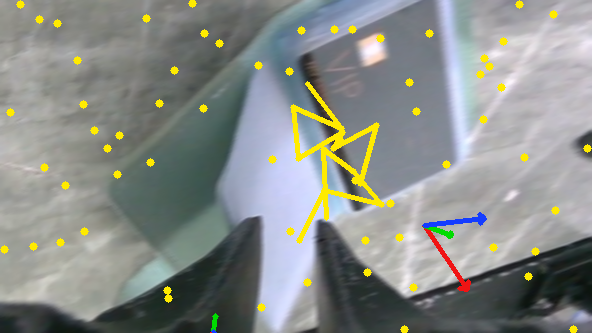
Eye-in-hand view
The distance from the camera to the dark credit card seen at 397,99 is 7 in.
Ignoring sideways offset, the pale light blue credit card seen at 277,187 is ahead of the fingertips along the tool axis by 1 in.
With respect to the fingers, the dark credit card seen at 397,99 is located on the right.
